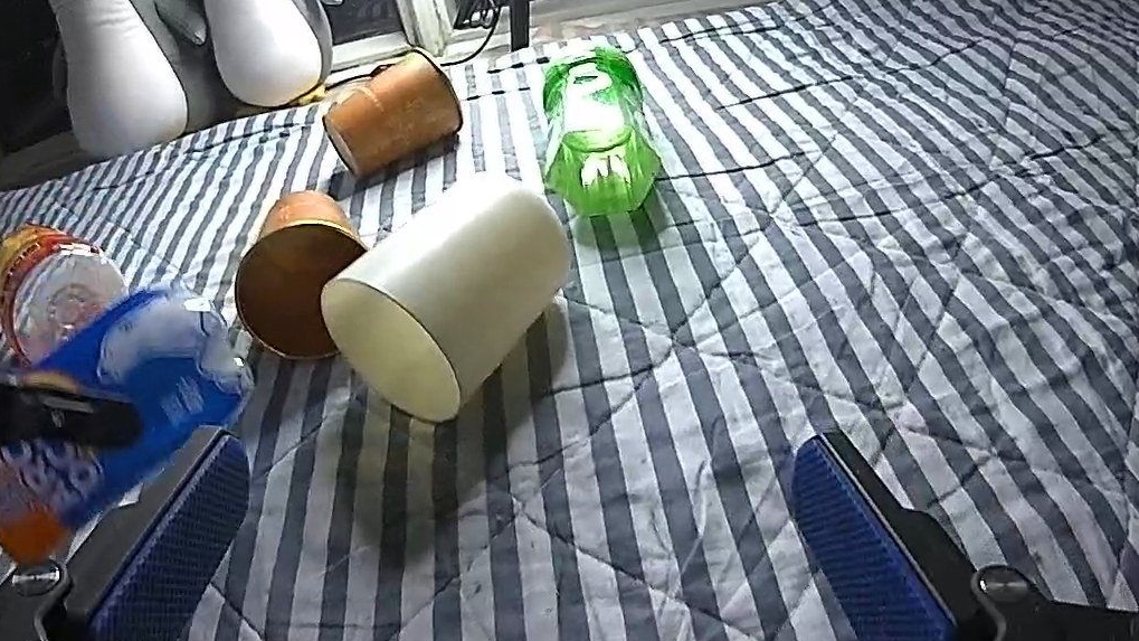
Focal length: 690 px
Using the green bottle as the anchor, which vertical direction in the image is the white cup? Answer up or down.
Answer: down
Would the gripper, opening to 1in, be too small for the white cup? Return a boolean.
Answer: True
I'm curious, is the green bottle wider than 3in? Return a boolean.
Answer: False
